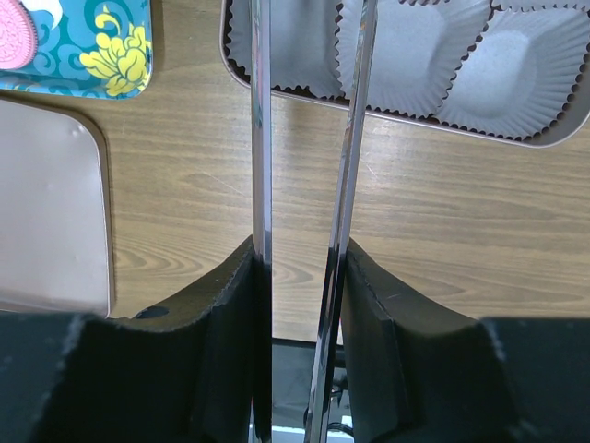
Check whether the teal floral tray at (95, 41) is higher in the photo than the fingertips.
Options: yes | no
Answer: yes
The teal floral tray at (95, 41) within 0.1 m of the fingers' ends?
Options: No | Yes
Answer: No
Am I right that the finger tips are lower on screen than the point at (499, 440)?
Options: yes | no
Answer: no
